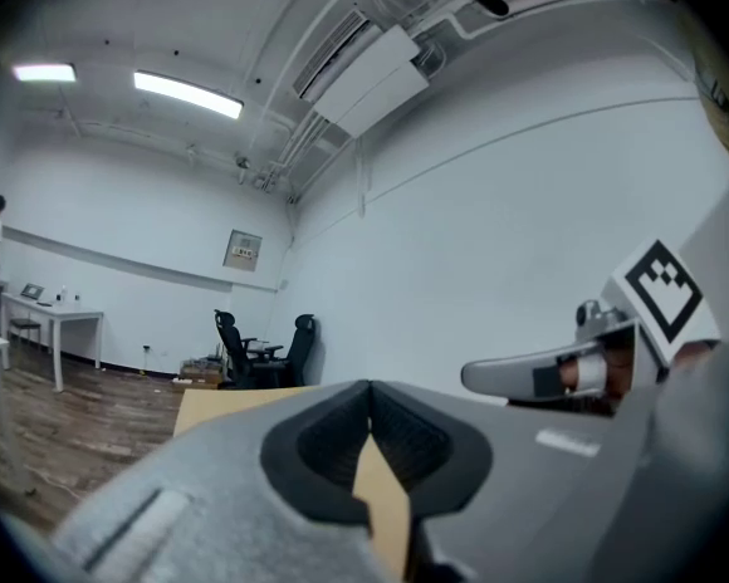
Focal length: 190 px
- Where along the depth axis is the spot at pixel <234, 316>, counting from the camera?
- About 2.24 metres
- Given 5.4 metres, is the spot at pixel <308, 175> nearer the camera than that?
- Yes
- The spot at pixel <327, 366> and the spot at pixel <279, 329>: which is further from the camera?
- The spot at pixel <279, 329>
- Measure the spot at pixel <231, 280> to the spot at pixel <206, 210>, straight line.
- About 1.03 metres
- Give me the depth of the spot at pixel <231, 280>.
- About 2.22 metres
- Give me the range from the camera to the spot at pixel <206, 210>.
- About 1.96 metres
